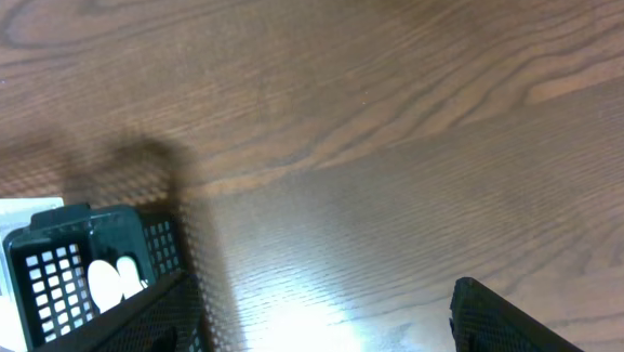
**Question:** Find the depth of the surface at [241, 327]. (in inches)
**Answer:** 15.0 in

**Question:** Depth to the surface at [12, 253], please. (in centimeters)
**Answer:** 30.9 cm

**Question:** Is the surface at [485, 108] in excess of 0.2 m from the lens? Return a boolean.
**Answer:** true

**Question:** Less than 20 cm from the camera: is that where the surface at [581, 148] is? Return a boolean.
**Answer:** false

